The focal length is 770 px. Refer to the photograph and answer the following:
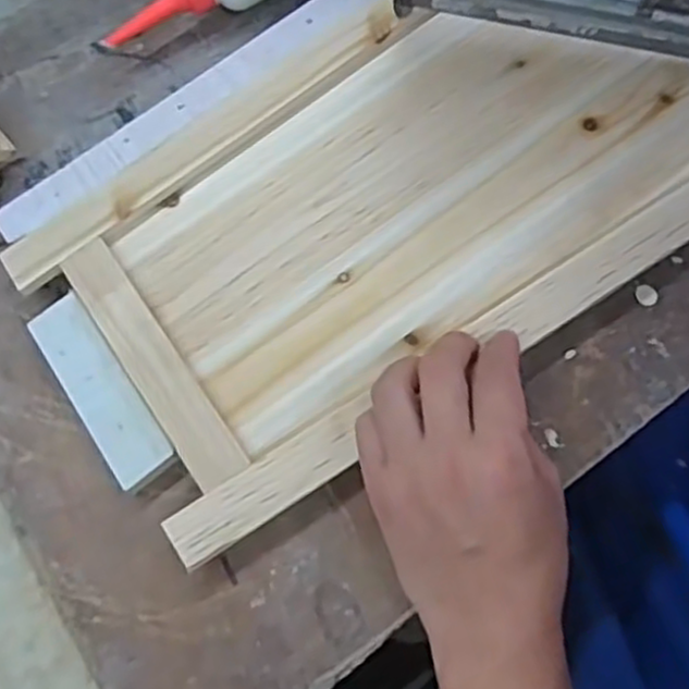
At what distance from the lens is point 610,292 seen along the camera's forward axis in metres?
0.41

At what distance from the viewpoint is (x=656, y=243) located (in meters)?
0.42

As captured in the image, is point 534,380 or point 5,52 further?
point 5,52

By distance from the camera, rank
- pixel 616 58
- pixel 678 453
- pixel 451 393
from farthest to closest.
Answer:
1. pixel 678 453
2. pixel 616 58
3. pixel 451 393

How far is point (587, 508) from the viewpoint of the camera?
1.706ft

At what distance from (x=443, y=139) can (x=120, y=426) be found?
0.798 feet

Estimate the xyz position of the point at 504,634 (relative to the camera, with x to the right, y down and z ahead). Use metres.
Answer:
(0.069, 0.124, 0.346)

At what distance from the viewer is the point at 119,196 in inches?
17.65

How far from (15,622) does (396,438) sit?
222mm

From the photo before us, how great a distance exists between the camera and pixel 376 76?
46.2cm

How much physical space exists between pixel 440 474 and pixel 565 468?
95 mm

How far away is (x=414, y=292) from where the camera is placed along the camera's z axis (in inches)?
16.97

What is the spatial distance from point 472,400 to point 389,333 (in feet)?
0.28

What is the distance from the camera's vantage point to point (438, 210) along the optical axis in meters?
0.44

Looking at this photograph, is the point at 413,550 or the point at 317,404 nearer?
the point at 413,550

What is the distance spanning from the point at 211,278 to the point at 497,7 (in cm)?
22.7

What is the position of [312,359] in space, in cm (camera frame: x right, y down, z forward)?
(-1.7, 0.7, 43.0)

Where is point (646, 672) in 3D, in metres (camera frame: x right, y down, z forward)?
(0.175, 0.188, 0.464)

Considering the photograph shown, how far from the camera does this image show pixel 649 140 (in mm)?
442

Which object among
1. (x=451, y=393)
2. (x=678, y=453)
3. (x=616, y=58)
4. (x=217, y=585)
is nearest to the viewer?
(x=451, y=393)

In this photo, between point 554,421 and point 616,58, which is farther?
point 616,58

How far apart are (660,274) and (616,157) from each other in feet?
0.24

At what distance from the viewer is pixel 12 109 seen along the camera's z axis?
48.4 centimetres
